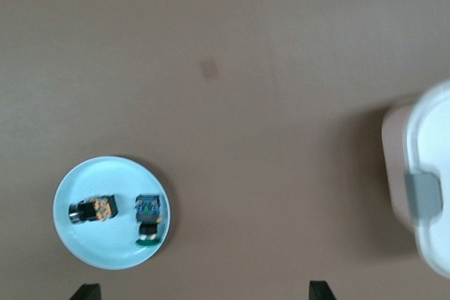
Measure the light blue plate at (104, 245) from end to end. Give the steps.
Actual size ≈ 18.7 cm
Opposite edges: (53, 212), (170, 212)
Apparent size = 170 − 53 = 117 px
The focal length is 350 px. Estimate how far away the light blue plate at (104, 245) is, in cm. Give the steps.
Distance = focal length × actual size / apparent size = 350 × 18.7 / 117 = 55.9 cm
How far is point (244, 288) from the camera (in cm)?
59.4
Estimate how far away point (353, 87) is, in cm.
54.8
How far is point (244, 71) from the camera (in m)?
0.55
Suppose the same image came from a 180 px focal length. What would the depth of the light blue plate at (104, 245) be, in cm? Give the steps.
Distance = focal length × actual size / apparent size = 180 × 18.7 / 117 = 28.8 cm
